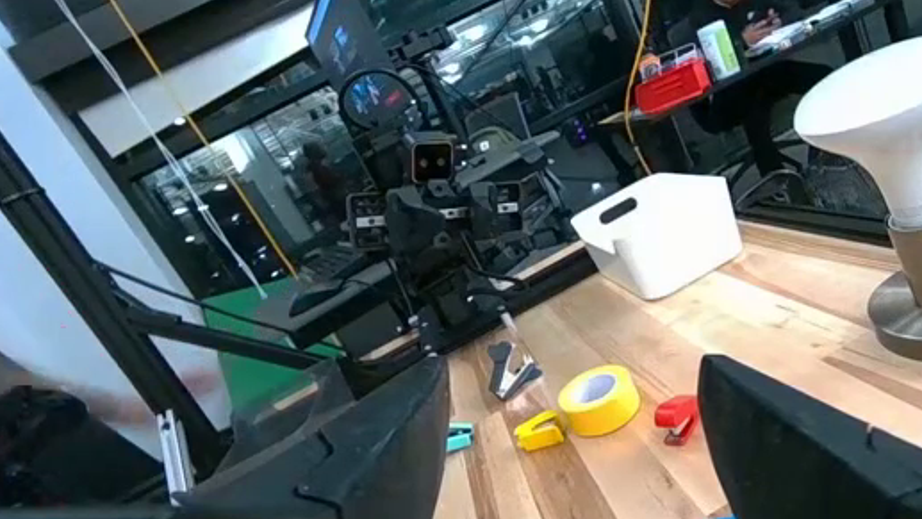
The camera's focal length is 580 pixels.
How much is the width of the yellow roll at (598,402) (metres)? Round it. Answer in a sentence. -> A gripper closing on the yellow roll at (598,402) needs an opening of about 0.06 m.
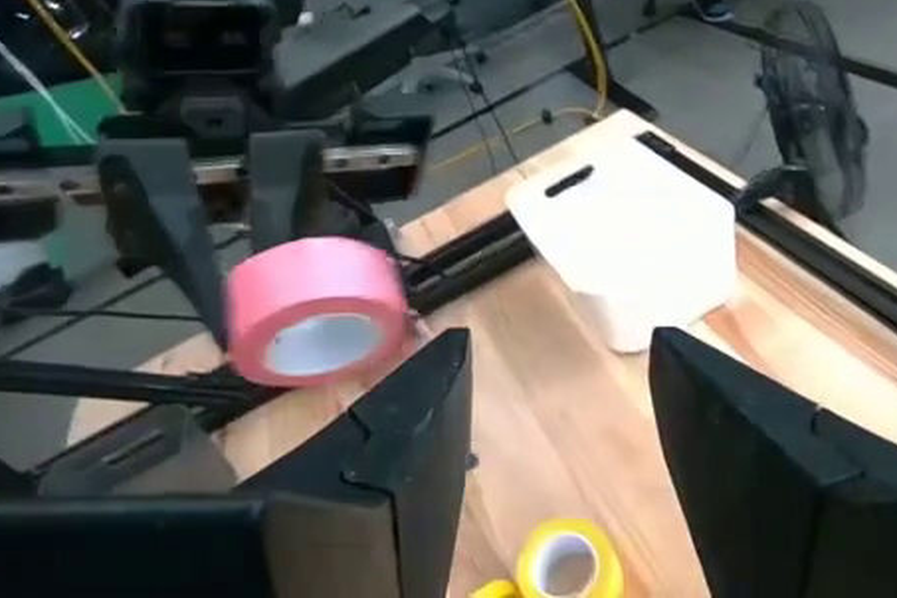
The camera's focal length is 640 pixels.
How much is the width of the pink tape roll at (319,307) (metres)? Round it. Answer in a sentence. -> A gripper closing on the pink tape roll at (319,307) needs an opening of about 0.06 m.
